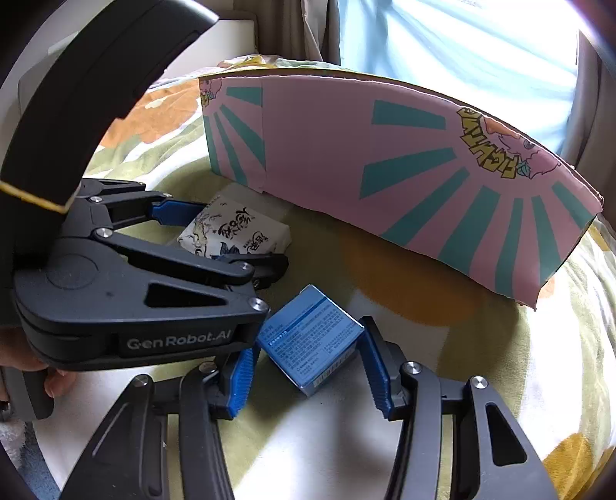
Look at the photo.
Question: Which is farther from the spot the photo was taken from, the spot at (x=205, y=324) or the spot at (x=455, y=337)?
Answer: the spot at (x=455, y=337)

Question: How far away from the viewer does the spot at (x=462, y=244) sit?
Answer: 12.4 cm

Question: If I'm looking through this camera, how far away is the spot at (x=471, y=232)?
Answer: 11.7 cm

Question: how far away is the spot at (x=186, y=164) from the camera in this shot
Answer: 22.7 cm

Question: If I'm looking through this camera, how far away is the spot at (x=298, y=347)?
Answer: 9.5 cm

